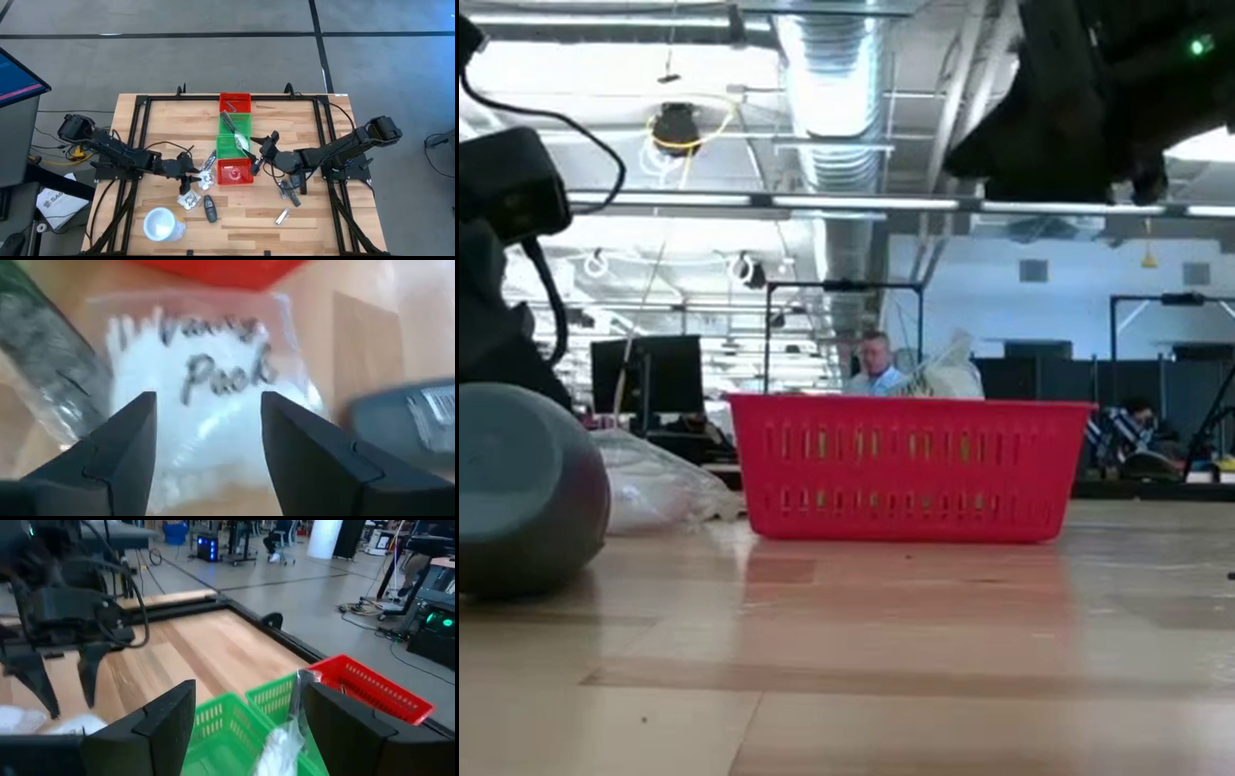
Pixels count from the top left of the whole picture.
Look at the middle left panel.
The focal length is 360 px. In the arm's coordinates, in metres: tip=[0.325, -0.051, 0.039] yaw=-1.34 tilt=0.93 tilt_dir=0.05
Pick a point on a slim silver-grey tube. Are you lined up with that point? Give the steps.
Slim silver-grey tube: at (14, 320)
Where the gripper would land, going straight down: (197, 425)
Error right in the picture ≈ -0.076 m
Error up in the picture ≈ 0.049 m
Picture right, in the arm's axes = (cos(yaw), sin(yaw)) = (cos(-1.34), sin(-1.34)) = (0.229, -0.973)
Picture up, in the arm's axes = (-sin(yaw), cos(yaw)) = (0.973, 0.229)
Move = error right × picture right + error up × picture up = -0.076 × (0.229, -0.973) + 0.049 × (0.973, 0.229) = (0.030, 0.085) m
Goal = tip + move = (0.325, -0.051) + (0.030, 0.085) = (0.355, 0.034) m
Distance to move = √(0.030² + 0.085²) = 0.090 m
Lined up (within 0.02 m)? 0.090 ≥ 0.02, so no
